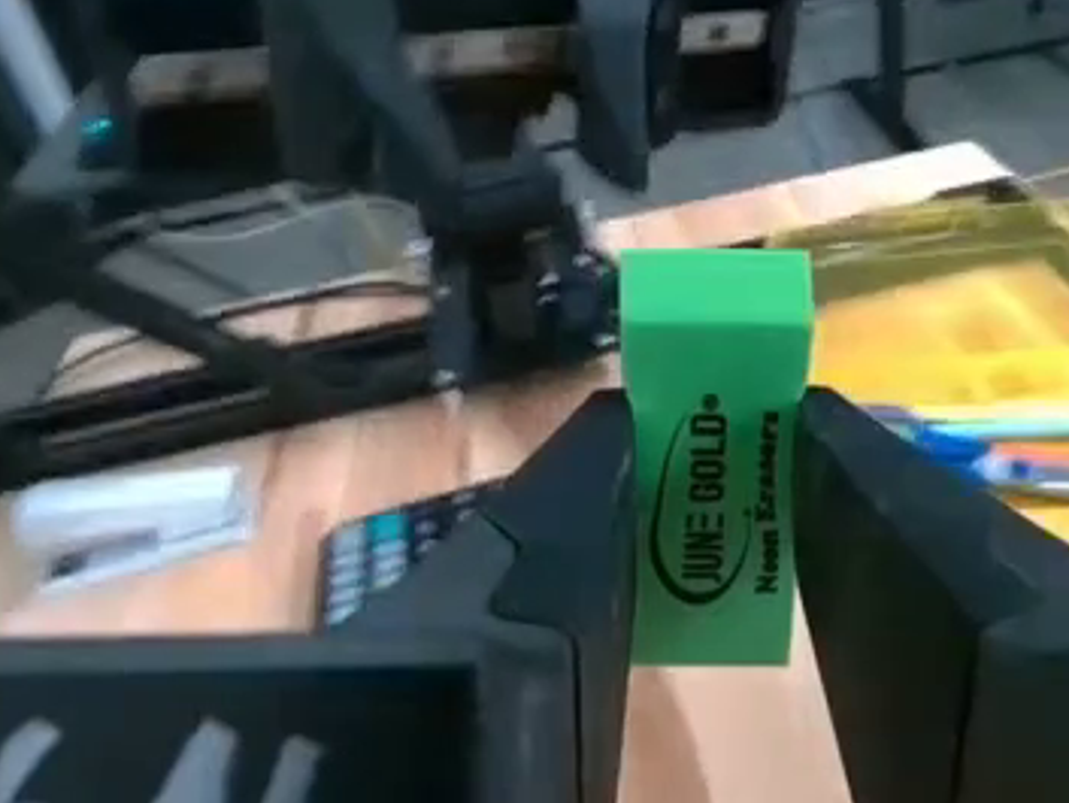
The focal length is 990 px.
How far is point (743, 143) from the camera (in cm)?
292.6
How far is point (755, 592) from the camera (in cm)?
10.6
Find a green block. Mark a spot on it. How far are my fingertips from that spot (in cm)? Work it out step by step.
Where the fingertips would meet: pixel (723, 427), depth ≈ 10.9 cm
Green block: pixel (716, 459), depth ≈ 10.1 cm
Forward = object depth - fingertip depth = 10.1 - 10.9 = -0.8 cm
Right of the fingertips ≈ -0.1 cm
Down from the fingertips ≈ 0.2 cm
Distance = √(forward² + right² + down²) = √((-0.8)² + (-0.1)² + 0.2²) = 0.8 cm
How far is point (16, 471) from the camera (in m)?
0.625
